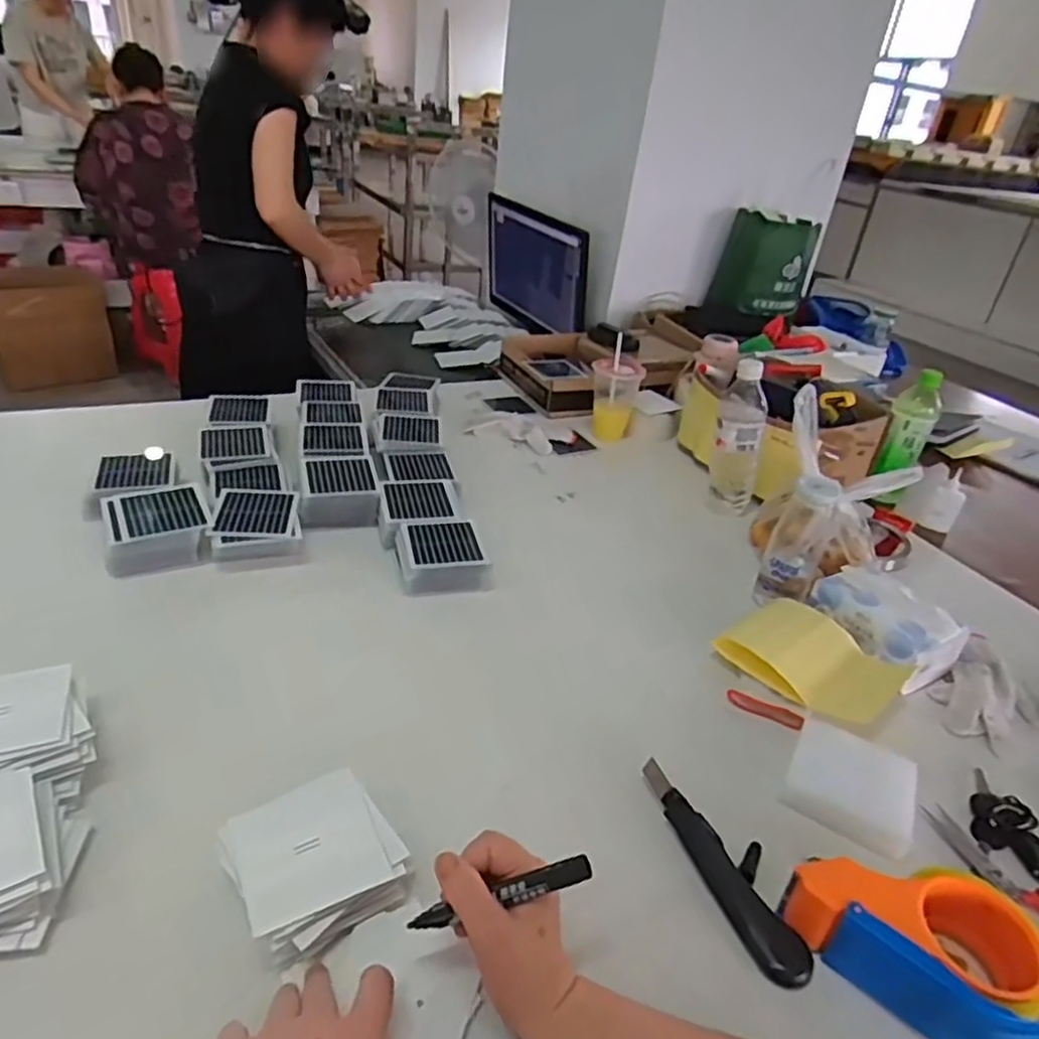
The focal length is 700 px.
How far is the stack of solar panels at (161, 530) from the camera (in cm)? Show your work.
Edge pixels: (105, 539), (210, 525)
Real size parallel to the image plane ≈ 11.9 cm
Apparent size = √((210 - 105)² + (539 - 525)²) = 106 px
Distance = focal length · real size / apparent size = 700 · 11.9 / 106 = 78.6 cm
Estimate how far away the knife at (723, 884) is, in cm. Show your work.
Edge pixels: (651, 758), (791, 990)
Real size parallel to the image plane ≈ 21.3 cm
Apparent size = √((791 - 651)² + (990 - 758)²) = 271 px
Distance = focal length · real size / apparent size = 700 · 21.3 / 271 = 55.0 cm
